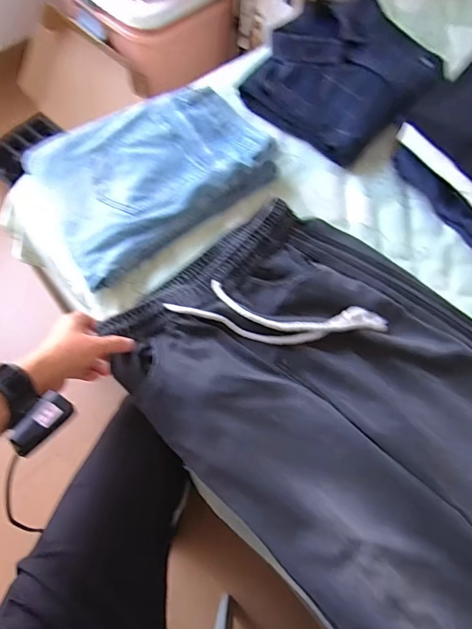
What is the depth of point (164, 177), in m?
0.658
